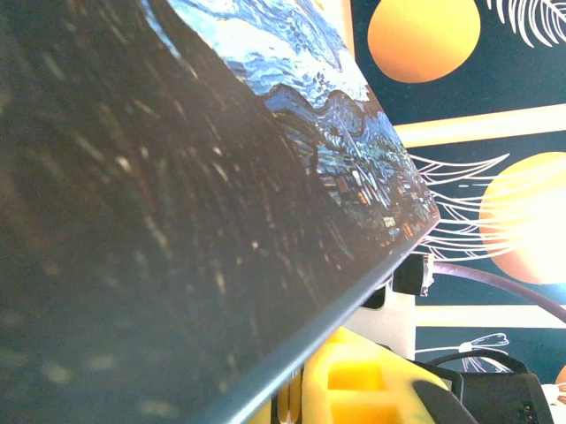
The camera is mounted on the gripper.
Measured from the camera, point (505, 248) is 62.4 cm away.
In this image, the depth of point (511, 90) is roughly 57.8 cm.
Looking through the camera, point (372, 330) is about 20.5 cm away.
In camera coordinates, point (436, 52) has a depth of 59.6 cm.
